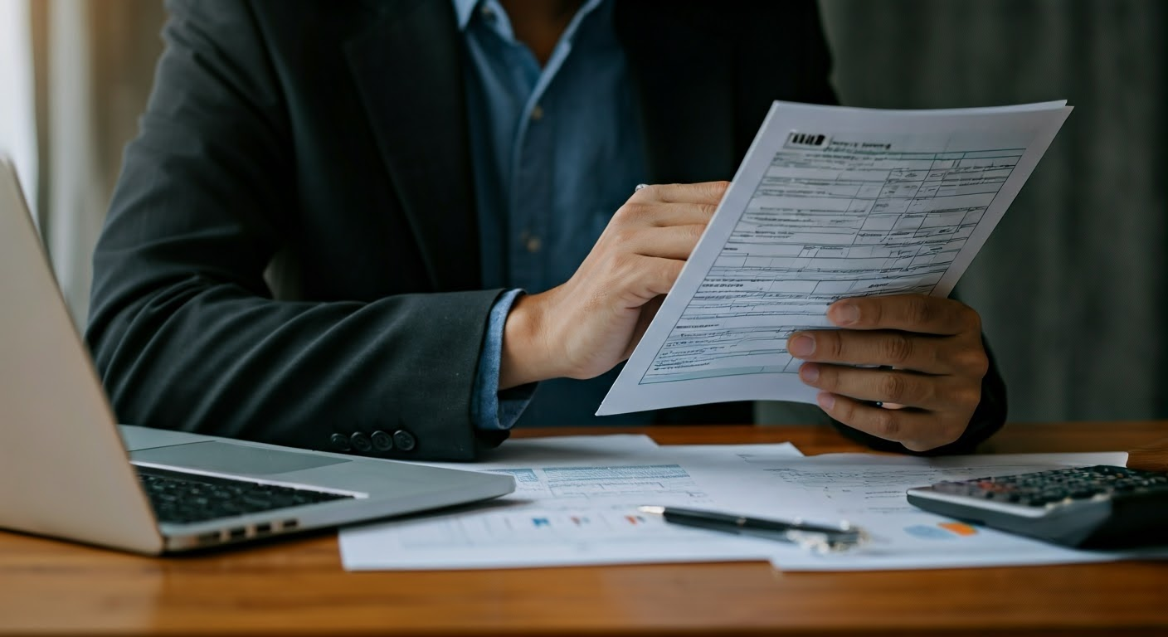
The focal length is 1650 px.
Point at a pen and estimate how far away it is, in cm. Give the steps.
Location: (764, 527)
Endpoints: (638, 508), (864, 539)
Size in the image = √((864 - 638)² + (539 - 508)²) = 228 px
True size ≈ 11.9 cm
Distance from the camera = focal length × true size / size in the image = 1650 × 11.9 / 228 = 86.1 cm
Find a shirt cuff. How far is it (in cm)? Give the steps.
Location: (487, 376)
Endpoints: (495, 429), (503, 292)
Size in the image = √((503 - 495)² + (429 - 292)²) = 137 px
True size ≈ 9.5 cm
Distance from the camera = focal length × true size / size in the image = 1650 × 9.5 / 137 = 114.4 cm
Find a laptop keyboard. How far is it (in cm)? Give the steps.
Location: (216, 497)
Endpoints: (143, 490), (352, 497)
Size in the image = √((352 - 143)² + (497 - 490)²) = 209 px
True size ≈ 11.2 cm
Distance from the camera = focal length × true size / size in the image = 1650 × 11.2 / 209 = 88.4 cm
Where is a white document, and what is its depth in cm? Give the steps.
Location: (828, 239)
Endpoints: (597, 414), (1063, 102)
Size in the image = √((1063 - 597)² + (414 - 102)²) = 561 px
True size ≈ 33.7 cm
Distance from the camera = focal length × true size / size in the image = 1650 × 33.7 / 561 = 99.1 cm
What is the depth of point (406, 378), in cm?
113.0
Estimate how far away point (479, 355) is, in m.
1.125
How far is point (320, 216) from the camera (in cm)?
145.7
